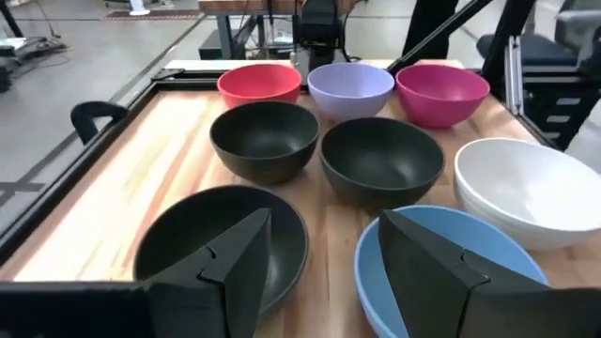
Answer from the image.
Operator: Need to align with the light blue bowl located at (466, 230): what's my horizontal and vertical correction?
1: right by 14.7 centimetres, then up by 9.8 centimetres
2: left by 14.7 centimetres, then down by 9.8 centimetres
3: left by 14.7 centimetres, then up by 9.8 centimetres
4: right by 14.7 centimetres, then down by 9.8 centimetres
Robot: 4: right by 14.7 centimetres, then down by 9.8 centimetres
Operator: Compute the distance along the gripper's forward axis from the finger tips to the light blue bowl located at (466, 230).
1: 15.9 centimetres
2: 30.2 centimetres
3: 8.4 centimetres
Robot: 1: 15.9 centimetres
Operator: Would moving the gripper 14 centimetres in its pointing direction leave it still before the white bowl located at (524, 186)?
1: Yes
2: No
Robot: 1: Yes
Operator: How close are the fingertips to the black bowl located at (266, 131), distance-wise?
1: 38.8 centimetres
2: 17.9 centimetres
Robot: 1: 38.8 centimetres
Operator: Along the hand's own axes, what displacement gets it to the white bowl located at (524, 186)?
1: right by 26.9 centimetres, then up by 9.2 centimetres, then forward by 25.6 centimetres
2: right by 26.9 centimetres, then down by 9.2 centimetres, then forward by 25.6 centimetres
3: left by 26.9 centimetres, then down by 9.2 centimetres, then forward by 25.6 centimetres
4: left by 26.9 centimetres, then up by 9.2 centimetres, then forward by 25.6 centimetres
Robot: 2: right by 26.9 centimetres, then down by 9.2 centimetres, then forward by 25.6 centimetres
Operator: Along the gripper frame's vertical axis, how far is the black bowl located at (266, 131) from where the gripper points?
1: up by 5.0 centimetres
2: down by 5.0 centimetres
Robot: 2: down by 5.0 centimetres
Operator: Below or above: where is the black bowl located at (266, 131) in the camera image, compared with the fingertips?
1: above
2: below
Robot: 1: above
